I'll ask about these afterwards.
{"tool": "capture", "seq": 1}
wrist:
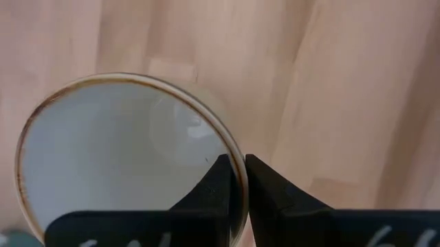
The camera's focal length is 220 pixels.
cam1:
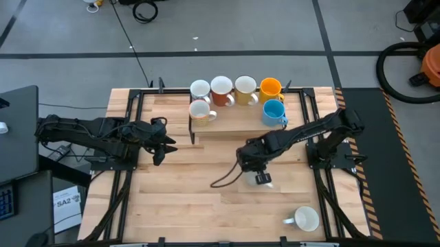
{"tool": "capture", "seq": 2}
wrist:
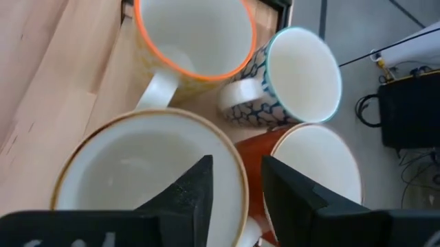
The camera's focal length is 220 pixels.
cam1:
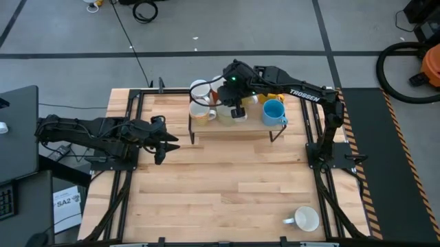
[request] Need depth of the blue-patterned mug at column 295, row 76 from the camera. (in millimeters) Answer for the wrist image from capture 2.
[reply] 184 millimeters
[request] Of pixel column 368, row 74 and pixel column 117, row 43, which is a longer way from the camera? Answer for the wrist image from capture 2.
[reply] Pixel column 368, row 74
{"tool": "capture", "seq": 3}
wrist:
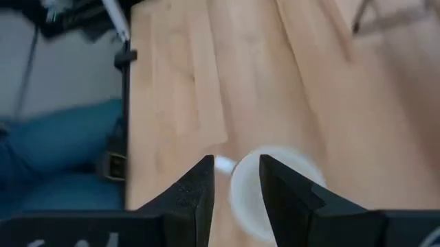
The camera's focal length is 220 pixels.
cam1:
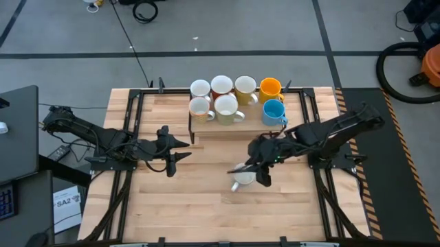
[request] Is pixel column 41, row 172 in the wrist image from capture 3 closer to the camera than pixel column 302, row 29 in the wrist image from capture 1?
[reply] No
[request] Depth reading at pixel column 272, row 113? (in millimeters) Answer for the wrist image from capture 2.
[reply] 180 millimeters
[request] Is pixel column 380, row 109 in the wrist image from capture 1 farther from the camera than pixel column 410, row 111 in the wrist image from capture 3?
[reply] No
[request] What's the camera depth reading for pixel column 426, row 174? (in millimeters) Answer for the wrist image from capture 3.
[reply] 277 millimeters
